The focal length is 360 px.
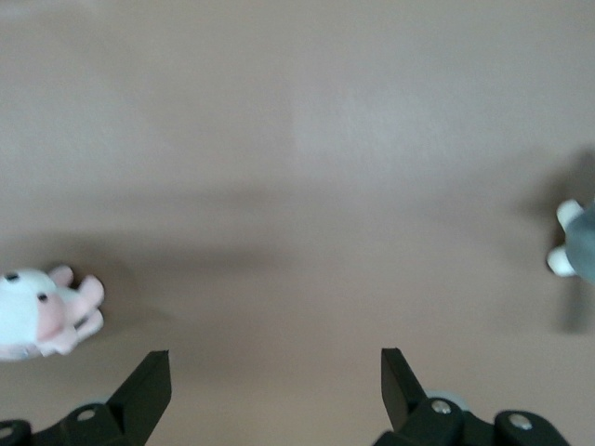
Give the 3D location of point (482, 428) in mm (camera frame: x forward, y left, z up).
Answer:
(101, -52, -58)

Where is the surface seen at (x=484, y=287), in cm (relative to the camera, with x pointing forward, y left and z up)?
(56.0, -29.0, -9.9)

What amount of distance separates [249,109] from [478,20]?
34.1 centimetres

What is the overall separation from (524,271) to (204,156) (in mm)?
522

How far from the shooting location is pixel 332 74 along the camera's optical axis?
0.513 m

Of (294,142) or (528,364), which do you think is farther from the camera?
(528,364)

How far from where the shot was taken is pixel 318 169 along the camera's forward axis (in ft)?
1.767

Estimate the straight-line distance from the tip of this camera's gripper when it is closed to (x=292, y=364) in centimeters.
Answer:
46.8

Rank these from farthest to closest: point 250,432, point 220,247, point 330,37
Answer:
point 250,432 → point 220,247 → point 330,37

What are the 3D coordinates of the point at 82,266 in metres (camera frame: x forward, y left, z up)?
(0.582, 0.354, -0.068)

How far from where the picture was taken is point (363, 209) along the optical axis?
1.793ft

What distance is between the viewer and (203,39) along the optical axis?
0.513 meters

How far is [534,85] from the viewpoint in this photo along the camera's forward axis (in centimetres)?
50.3

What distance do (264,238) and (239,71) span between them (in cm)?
24.9

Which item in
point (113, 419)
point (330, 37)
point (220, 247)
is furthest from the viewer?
point (220, 247)

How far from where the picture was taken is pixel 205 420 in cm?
62.4

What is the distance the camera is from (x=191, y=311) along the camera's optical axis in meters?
0.588

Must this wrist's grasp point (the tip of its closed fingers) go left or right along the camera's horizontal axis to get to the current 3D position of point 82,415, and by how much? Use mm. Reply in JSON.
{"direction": "left", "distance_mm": 52}

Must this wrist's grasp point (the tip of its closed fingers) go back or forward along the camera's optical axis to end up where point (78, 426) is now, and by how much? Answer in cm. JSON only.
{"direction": "back", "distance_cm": 6.6}

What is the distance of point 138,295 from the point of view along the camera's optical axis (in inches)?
23.12

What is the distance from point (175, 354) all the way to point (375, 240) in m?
0.383

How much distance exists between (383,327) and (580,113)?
42.4cm

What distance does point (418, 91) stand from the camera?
512mm

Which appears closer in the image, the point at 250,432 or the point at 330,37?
the point at 330,37

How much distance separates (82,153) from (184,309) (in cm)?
29.1

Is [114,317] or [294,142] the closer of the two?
[294,142]

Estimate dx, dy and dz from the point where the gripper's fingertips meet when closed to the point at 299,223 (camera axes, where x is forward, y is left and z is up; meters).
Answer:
(0.391, -0.011, 0.061)
